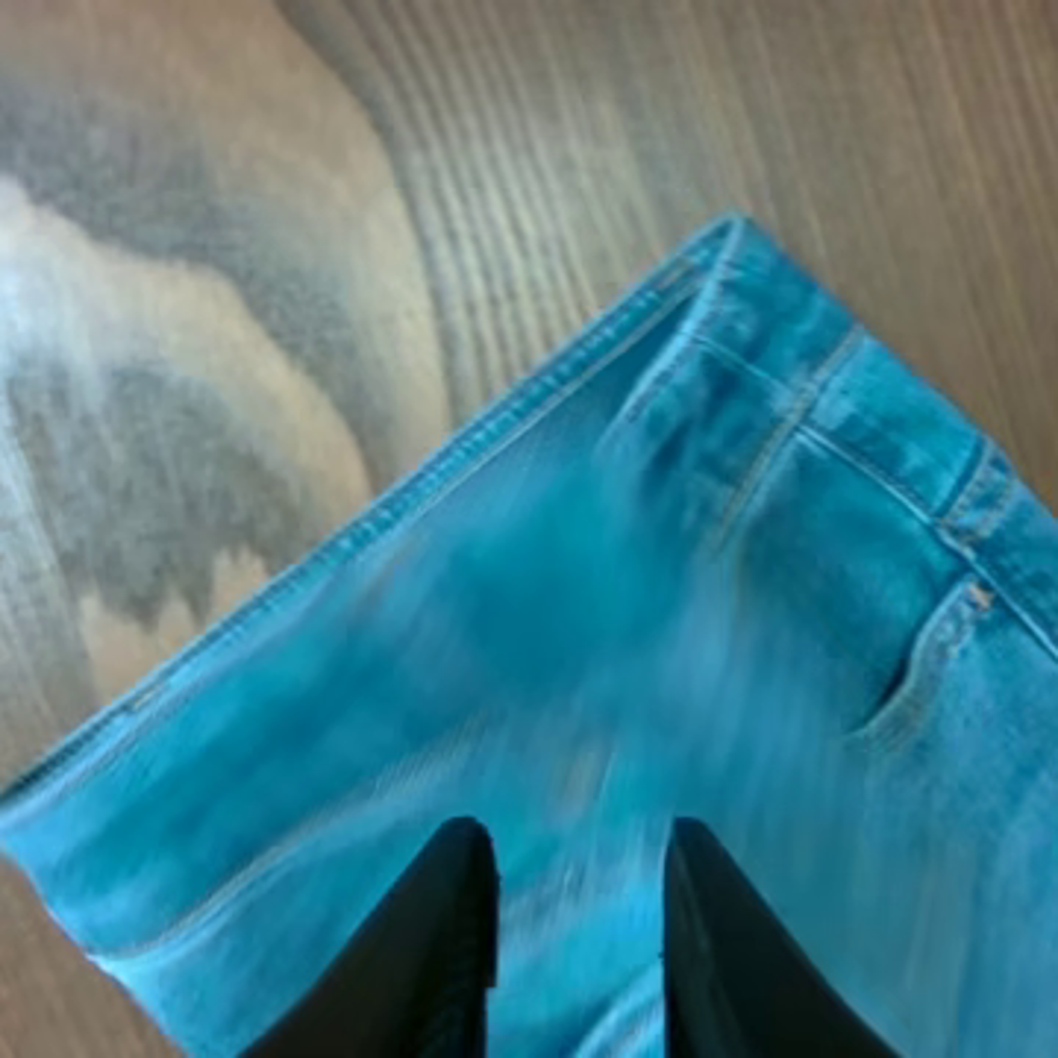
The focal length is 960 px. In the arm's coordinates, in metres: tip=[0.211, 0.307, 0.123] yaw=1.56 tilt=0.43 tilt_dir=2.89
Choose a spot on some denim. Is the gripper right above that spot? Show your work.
Denim: at (715, 601)
Going straight down, the gripper lands at: (519, 646)
Offset right in the picture ≈ 0.049 m
Offset up in the picture ≈ 0.011 m
Picture right, in the arm's axes = (cos(yaw), sin(yaw)) = (cos(1.56), sin(1.56)) = (0.011, 1.000)
Picture up, in the arm's axes = (-sin(yaw), cos(yaw)) = (-1.000, 0.011)
Move = offset right * picture right + offset up * picture up = 0.049 * (0.011, 1.000) + 0.011 * (-1.000, 0.011) = (-0.010, 0.049) m
Target = tip + move = (0.211, 0.307) + (-0.010, 0.049) = (0.201, 0.356) m
Length of the move = sqrt((-0.010)^2 + 0.049^2) = 0.050 m
Lined up (within 0.02 m)? 0.050 >= 0.02, so no
